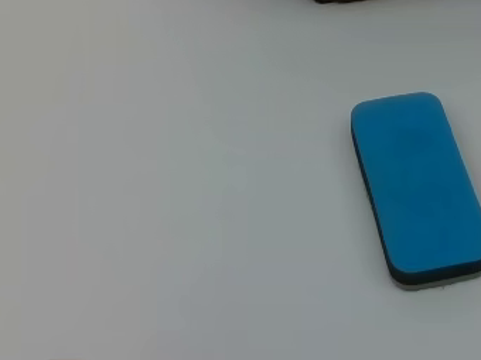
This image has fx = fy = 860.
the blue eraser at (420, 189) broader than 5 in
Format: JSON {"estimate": false}
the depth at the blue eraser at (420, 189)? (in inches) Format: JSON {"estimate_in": 16.4}
